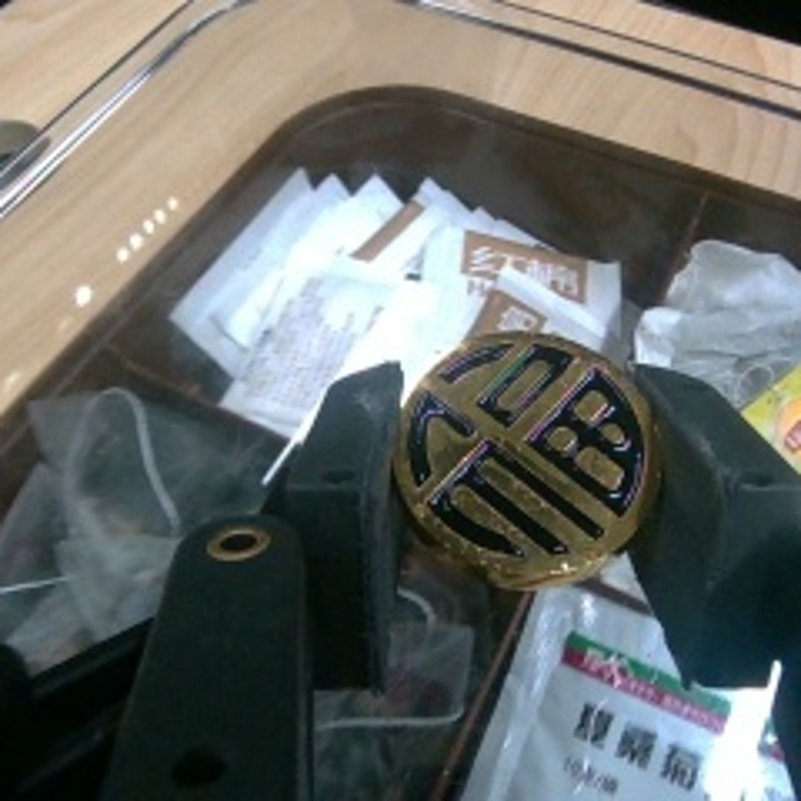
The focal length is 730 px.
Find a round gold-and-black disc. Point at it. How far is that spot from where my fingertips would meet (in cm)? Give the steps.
Where the fingertips would meet: at (509, 449), depth ≈ 11.4 cm
Round gold-and-black disc: at (525, 458), depth ≈ 9.0 cm
Ahead = object depth − fingertip depth = 9.0 − 11.4 = -2.4 cm
Right of the fingertips ≈ 0.0 cm
Down from the fingertips ≈ 0.0 cm
Straight-line distance = √(ahead² + right² + down²) = √((-2.4)² + 0.0² + 0.0²) = 2.4 cm
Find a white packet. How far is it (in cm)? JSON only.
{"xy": [635, 715], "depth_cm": 14.7}
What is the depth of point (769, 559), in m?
0.075
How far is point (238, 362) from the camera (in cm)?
21.7
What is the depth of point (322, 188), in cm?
24.4
